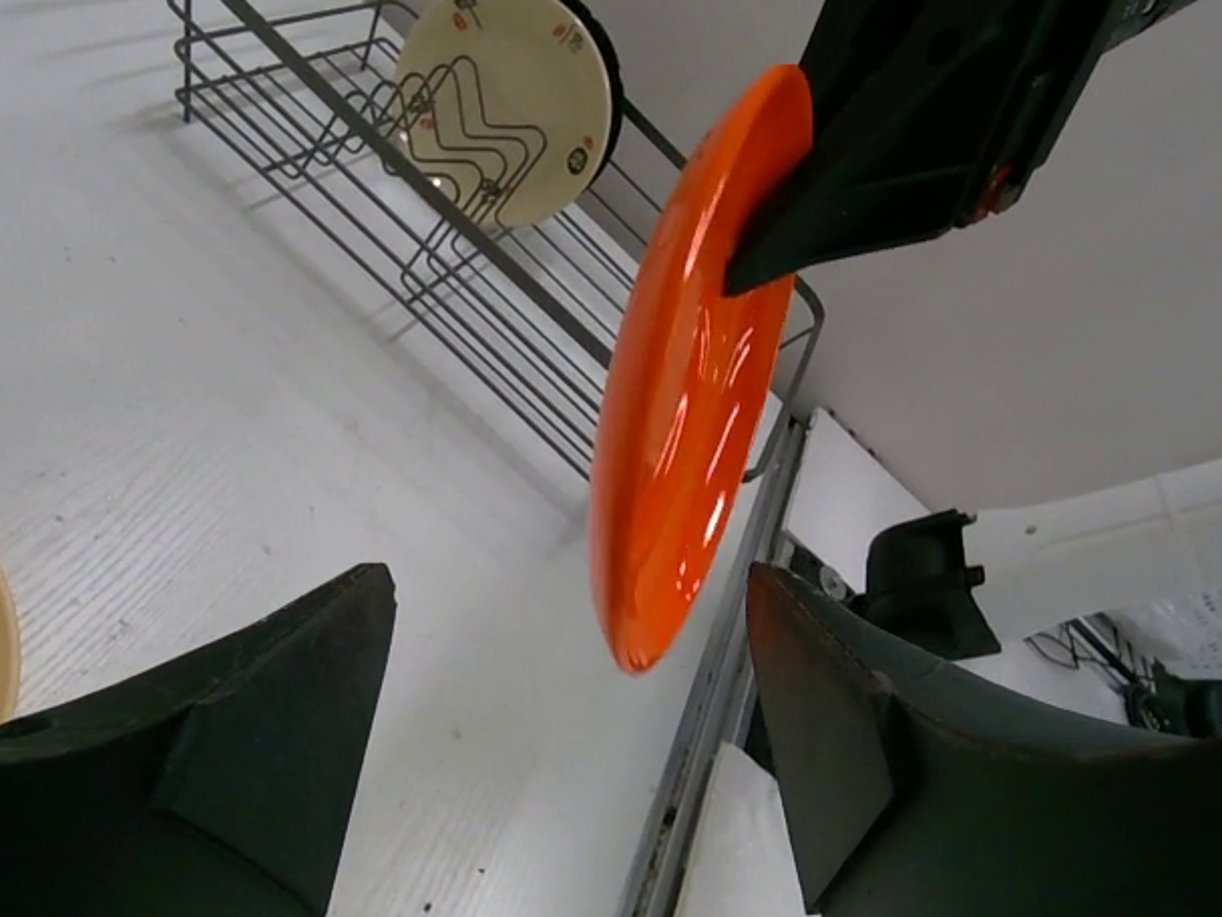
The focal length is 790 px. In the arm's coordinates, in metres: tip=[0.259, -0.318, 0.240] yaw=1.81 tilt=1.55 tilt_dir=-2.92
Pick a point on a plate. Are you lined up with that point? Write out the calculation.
Plate: pixel (690, 381)
Spot straight below the gripper: (236, 841)
Offset right in the picture ≈ 0.044 m
Offset up in the picture ≈ 0.084 m
Picture right, in the arm's axes = (cos(yaw), sin(yaw)) = (cos(1.81), sin(1.81)) = (-0.237, 0.972)
Picture up, in the arm's axes = (-sin(yaw), cos(yaw)) = (-0.972, -0.237)
Move = offset right × picture right + offset up × picture up = 0.044 × (-0.237, 0.972) + 0.084 × (-0.972, -0.237) = (-0.092, 0.023) m
Target = tip + move = (0.259, -0.318) + (-0.092, 0.023) = (0.167, -0.295) m
Length of the move = √((-0.092)² + 0.023²) = 0.095 m
Lined up (within 0.02 m)? 0.095 ≥ 0.02, so no
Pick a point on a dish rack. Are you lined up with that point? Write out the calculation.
Dish rack: pixel (409, 232)
Spot straight below the gripper: (236, 841)
Offset right in the picture ≈ 0.003 m
Offset up in the picture ≈ 0.360 m
Picture right, in the arm's axes = (cos(yaw), sin(yaw)) = (cos(1.81), sin(1.81)) = (-0.237, 0.972)
Picture up, in the arm's axes = (-sin(yaw), cos(yaw)) = (-0.972, -0.237)
Move = offset right × picture right + offset up × picture up = 0.003 × (-0.237, 0.972) + 0.360 × (-0.972, -0.237) = (-0.351, -0.082) m
Target = tip + move = (0.259, -0.318) + (-0.351, -0.082) = (-0.092, -0.400) m
Length of the move = √((-0.351)² + (-0.082)²) = 0.360 m
Lined up (within 0.02 m)? 0.360 ≥ 0.02, so no
